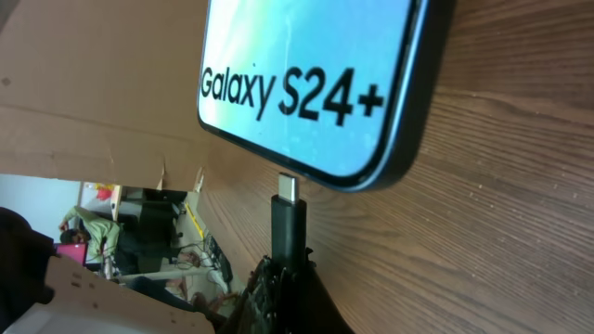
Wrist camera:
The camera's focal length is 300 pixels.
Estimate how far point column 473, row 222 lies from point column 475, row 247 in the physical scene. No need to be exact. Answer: 0.02 meters
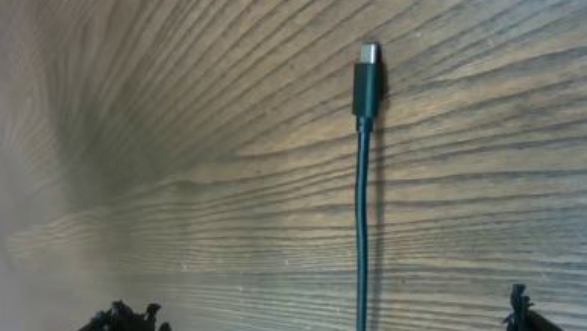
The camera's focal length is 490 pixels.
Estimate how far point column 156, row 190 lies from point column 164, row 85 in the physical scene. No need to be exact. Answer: 0.09 meters
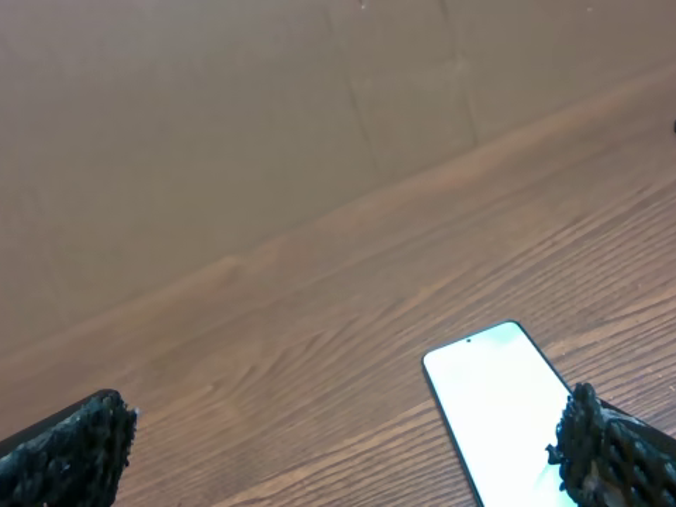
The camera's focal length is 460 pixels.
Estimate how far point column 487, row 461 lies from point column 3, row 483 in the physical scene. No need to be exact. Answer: 0.24 meters
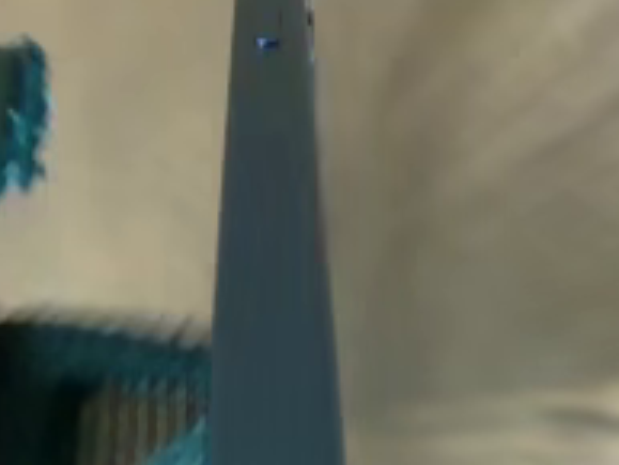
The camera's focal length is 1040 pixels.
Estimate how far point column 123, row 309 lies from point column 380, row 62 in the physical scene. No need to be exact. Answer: 0.25 meters
